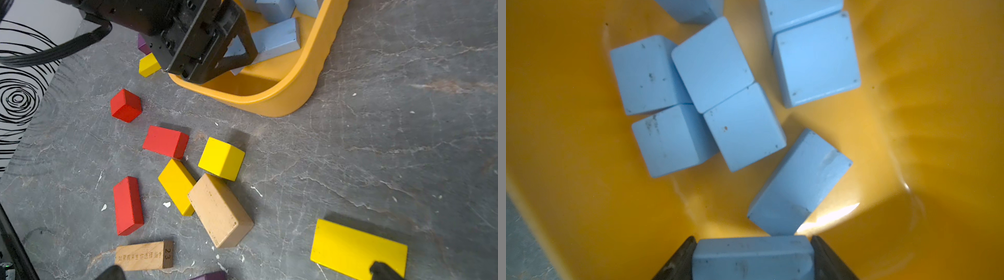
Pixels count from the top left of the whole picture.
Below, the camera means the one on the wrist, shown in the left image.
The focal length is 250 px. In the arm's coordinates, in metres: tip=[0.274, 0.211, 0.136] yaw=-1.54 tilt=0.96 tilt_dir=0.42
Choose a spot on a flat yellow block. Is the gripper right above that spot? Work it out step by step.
Flat yellow block: pixel (351, 247)
Going straight down, the gripper lands at: (319, 262)
Gap right in the picture ≈ 0.023 m
Gap up in the picture ≈ 0.009 m
Picture right, in the arm's axes = (cos(yaw), sin(yaw)) = (cos(-1.54), sin(-1.54)) = (0.031, -1.000)
Picture up, in the arm's axes = (-sin(yaw), cos(yaw)) = (1.000, 0.031)
Move = gap right × picture right + gap up × picture up = 0.023 × (0.031, -1.000) + 0.009 × (1.000, 0.031) = (0.010, -0.023) m
Goal = tip + move = (0.274, 0.211) + (0.010, -0.023) = (0.284, 0.188) m
Length of the move = √(0.010² + (-0.023)²) = 0.025 m
Lined up (within 0.02 m)? 0.025 ≥ 0.02, so no
